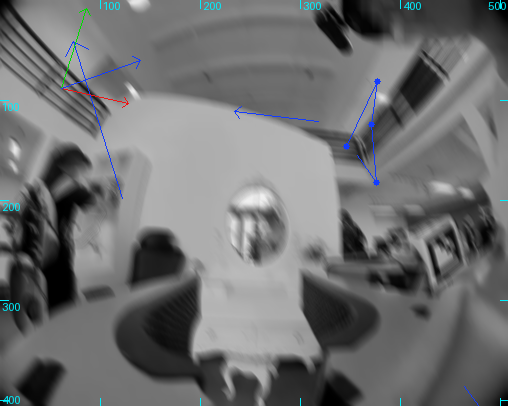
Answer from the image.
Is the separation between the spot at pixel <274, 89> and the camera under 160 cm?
No.
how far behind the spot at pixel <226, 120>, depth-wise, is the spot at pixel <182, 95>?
235 cm more distance.
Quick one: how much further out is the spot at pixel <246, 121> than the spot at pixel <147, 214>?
About 18 cm.
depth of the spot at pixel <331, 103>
Depth: 335 cm.
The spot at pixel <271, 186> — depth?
About 105 cm.
